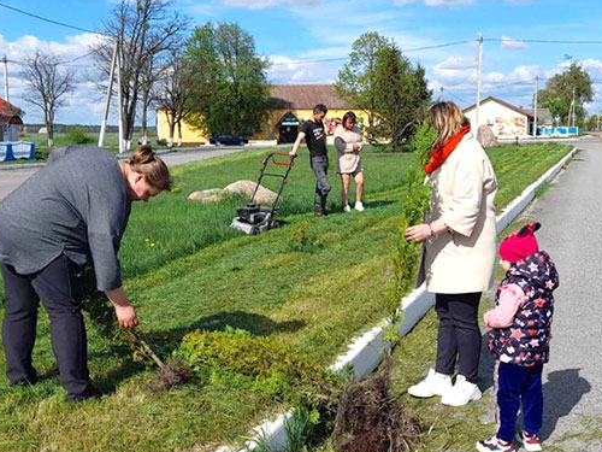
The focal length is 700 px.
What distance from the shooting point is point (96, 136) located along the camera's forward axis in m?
73.2

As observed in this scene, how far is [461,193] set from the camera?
13.4ft

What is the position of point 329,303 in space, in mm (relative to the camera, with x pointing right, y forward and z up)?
(242, 6166, -670)

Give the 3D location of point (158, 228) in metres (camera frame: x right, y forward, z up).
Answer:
(-2.03, 9.86, -0.03)

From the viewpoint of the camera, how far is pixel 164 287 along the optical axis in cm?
703

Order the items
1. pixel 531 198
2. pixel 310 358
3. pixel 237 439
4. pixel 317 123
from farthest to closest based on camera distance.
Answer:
pixel 531 198 → pixel 317 123 → pixel 310 358 → pixel 237 439

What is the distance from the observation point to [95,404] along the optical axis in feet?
12.7

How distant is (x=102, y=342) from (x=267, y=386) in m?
1.75

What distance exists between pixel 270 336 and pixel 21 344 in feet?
6.01

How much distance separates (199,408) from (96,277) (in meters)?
0.91

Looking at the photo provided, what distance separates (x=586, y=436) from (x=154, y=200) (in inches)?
428

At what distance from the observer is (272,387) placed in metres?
3.88

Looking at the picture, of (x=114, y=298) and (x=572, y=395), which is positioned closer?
(x=114, y=298)

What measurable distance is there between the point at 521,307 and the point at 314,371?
1184 mm

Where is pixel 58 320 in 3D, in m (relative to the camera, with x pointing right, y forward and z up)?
(-1.35, 3.83, -0.52)

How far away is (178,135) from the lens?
75410 mm

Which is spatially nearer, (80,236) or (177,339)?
(80,236)

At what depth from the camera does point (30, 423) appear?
364 centimetres

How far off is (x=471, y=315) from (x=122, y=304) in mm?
2068

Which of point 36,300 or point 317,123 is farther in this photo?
point 317,123

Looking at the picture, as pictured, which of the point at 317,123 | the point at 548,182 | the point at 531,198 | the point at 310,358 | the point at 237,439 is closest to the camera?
the point at 237,439

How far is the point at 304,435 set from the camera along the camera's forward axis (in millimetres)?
3758

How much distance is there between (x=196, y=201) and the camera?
1306 centimetres
